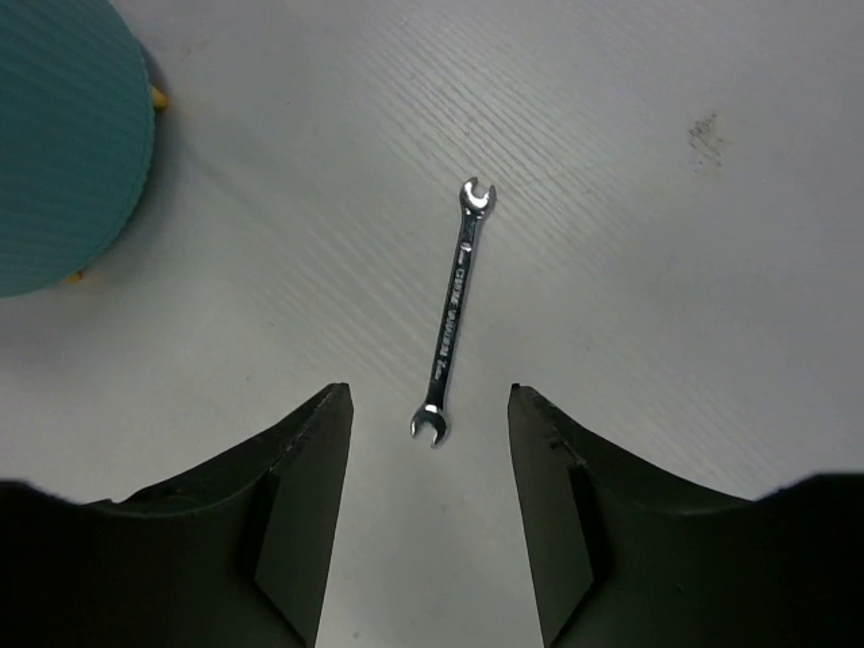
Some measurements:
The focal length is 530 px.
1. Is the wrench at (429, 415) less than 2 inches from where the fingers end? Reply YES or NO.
NO
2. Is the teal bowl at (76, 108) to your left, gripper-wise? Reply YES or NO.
YES
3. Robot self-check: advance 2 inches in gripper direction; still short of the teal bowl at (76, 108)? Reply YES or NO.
YES
